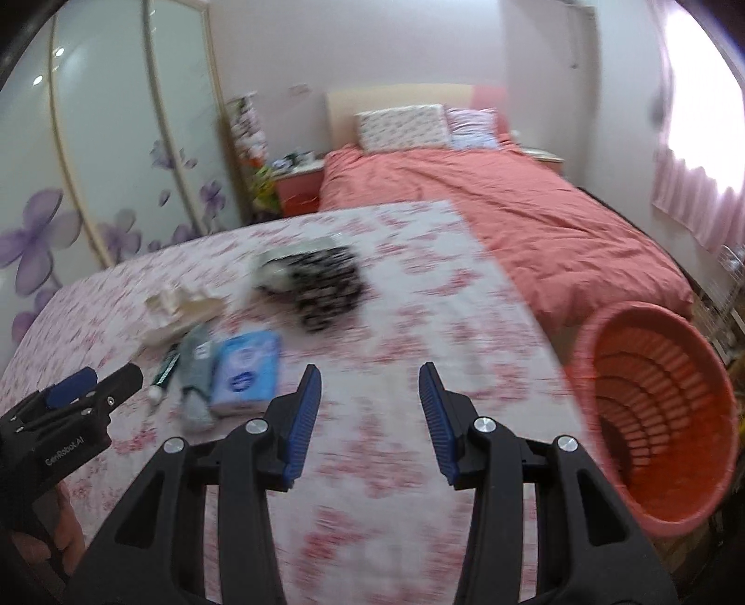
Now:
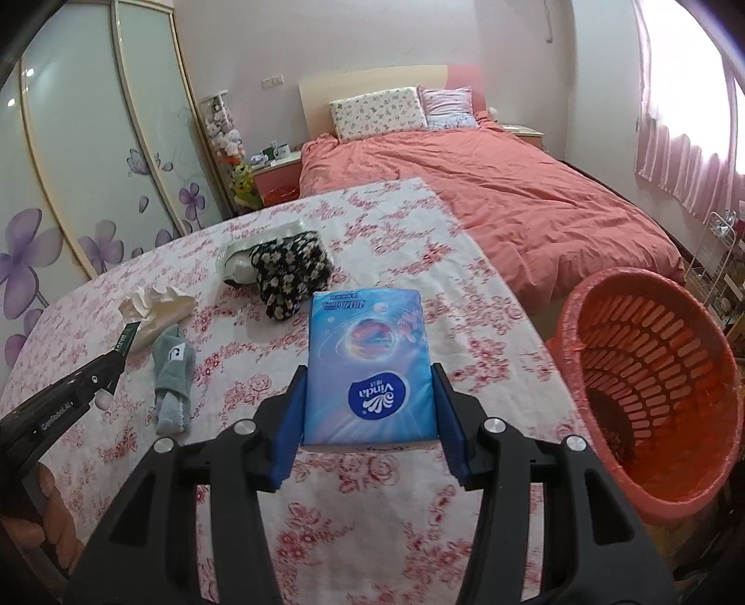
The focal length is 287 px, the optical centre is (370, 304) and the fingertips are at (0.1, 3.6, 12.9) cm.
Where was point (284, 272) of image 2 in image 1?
[321, 285]
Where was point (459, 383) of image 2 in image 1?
[481, 402]
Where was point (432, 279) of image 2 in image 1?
[460, 303]
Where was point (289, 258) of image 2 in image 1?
[327, 272]
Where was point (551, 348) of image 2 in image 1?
[566, 375]
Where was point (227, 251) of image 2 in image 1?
[261, 258]
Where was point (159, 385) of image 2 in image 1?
[185, 383]
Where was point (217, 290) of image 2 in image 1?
[247, 294]
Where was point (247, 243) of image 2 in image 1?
[282, 252]
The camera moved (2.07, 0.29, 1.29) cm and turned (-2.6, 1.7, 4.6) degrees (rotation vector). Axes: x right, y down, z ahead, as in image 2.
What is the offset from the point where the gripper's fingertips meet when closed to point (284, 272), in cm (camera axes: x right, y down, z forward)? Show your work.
Same point in image 1: (321, 285)
Lens distortion: too large to triangulate
Estimated depth ~ 23.2 cm
Right of the camera ~ -7.3 cm
Down from the camera ~ -2.7 cm
From the fingertips = (right, down, depth) - fingertips = (-7.3, -2.7, 23.2) - (0.1, 3.6, 12.9) = (-7.4, -6.3, 10.3) cm
If I closed now, would that point be between the fingertips? no
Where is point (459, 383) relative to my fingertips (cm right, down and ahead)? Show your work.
Same point in image 1: (481, 402)
Lens distortion: too large to triangulate
Estimated depth ~ 17.6 cm
Right of the camera ~ 5.8 cm
Down from the camera ~ 5.2 cm
From the fingertips = (right, down, depth) - fingertips = (5.8, 5.2, 17.6) - (0.1, 3.6, 12.9) = (5.7, 1.6, 4.7) cm
If I closed now, would that point be between the fingertips? no
